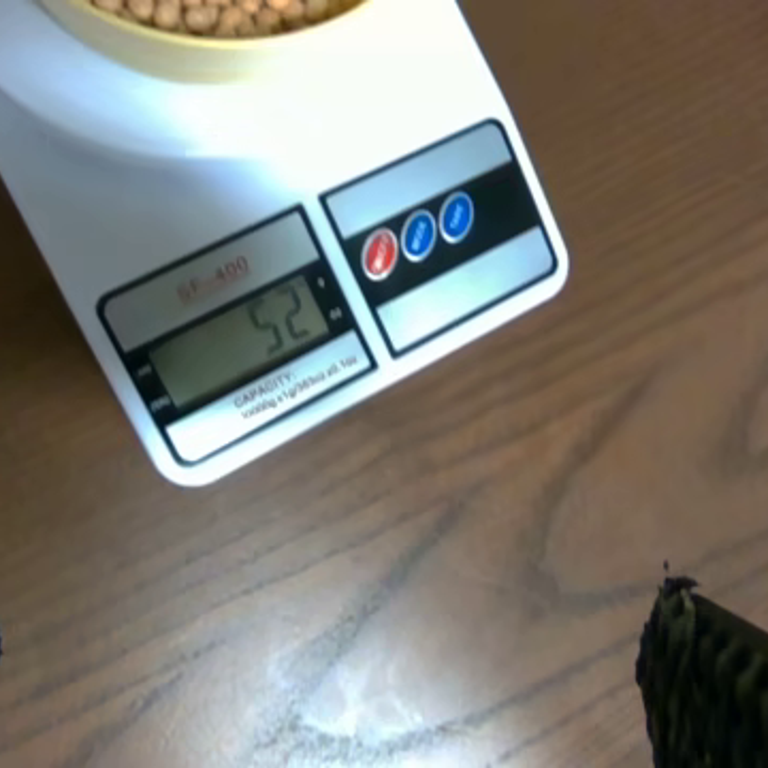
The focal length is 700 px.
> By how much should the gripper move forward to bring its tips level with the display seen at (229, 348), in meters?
0.117 m
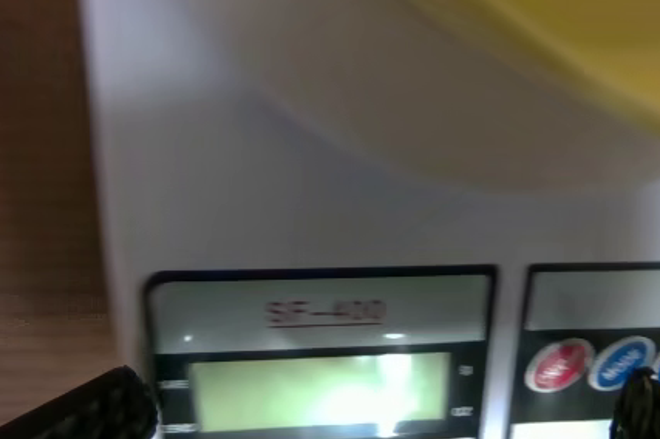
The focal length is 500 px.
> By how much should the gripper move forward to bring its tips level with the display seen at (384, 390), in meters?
0.009 m
